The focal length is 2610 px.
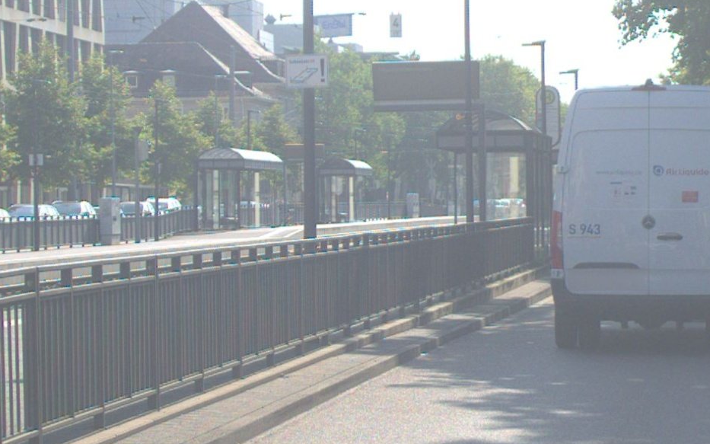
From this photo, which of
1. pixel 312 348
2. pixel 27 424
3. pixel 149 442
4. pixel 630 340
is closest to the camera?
pixel 27 424

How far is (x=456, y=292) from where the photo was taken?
31.7m

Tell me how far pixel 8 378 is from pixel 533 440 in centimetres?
470

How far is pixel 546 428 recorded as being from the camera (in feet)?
56.5

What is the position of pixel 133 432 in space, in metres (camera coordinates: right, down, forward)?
(-1.26, 1.19, 14.84)

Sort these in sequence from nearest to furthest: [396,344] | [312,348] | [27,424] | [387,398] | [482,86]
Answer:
[27,424], [387,398], [312,348], [396,344], [482,86]

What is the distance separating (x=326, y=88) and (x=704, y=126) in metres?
3.86

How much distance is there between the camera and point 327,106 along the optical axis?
2366 centimetres

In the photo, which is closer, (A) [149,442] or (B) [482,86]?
(A) [149,442]

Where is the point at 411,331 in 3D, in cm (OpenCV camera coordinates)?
(57, 110, 2633)

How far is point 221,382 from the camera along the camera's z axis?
57.9ft

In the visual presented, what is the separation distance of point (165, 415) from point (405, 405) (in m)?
3.28

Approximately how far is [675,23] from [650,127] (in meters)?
36.8

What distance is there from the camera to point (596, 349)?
26.0 meters

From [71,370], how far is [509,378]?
8.42 metres

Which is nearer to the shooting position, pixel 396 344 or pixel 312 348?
pixel 312 348

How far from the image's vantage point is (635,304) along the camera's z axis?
25083 mm

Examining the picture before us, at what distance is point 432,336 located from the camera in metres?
26.2

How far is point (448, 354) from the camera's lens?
25092 millimetres

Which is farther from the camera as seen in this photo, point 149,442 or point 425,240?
point 425,240

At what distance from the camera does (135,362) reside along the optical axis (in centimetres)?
1515

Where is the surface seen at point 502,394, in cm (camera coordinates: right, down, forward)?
(114, 132, 2008)

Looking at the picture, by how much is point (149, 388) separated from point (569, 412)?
413 centimetres
